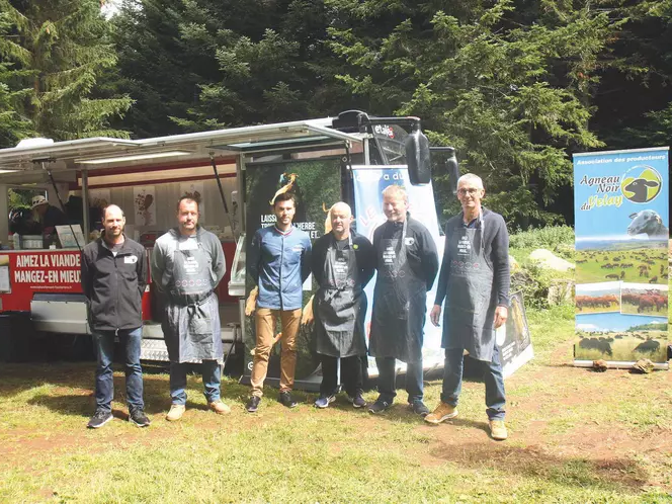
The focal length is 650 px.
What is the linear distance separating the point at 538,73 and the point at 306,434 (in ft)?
44.9

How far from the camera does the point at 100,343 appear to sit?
218 inches

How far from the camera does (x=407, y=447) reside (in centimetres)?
481

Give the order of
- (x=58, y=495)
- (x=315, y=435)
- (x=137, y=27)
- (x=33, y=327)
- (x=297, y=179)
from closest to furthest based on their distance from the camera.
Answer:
(x=58, y=495), (x=315, y=435), (x=297, y=179), (x=33, y=327), (x=137, y=27)

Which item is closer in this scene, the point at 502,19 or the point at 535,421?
the point at 535,421

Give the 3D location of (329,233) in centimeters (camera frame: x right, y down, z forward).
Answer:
(-6, -17, 582)

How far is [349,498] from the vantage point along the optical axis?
3907 mm

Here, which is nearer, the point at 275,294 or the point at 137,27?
the point at 275,294

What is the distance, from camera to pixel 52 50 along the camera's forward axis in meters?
18.9

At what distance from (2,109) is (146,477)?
15595 mm

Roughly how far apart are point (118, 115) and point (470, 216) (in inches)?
699

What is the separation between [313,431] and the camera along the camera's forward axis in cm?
520

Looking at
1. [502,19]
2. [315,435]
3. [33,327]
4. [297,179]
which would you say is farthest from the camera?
[502,19]

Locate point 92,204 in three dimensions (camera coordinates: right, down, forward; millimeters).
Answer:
(-3756, -726, 9925)

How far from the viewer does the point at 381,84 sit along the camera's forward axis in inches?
686

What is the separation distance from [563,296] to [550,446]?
6514 millimetres

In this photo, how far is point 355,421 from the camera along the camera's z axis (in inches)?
215

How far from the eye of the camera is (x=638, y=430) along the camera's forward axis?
514cm

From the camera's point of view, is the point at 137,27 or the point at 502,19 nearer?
the point at 502,19

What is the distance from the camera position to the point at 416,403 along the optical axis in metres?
5.63

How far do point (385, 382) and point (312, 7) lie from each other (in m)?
15.5

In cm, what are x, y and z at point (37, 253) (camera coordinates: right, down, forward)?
(-377, 2, 813)

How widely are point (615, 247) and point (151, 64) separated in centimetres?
1752
